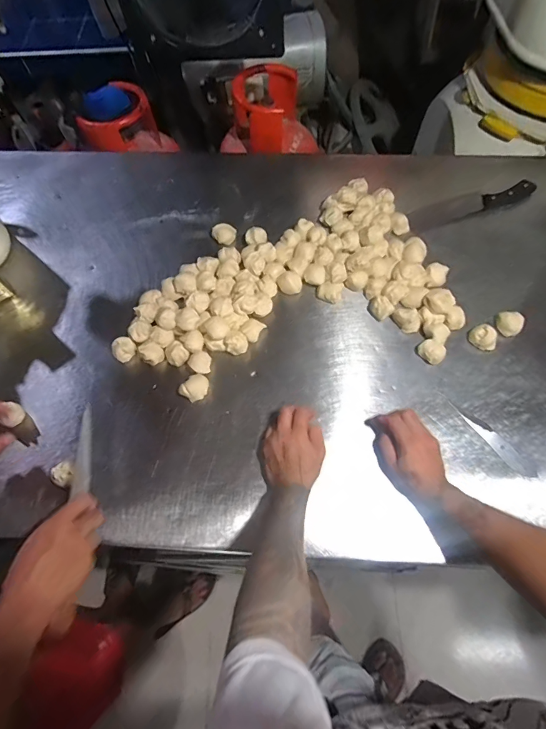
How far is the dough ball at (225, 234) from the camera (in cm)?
81.7
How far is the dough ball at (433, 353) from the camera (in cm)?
70.4
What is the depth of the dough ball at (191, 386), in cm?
69.3
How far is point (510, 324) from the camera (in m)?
0.708
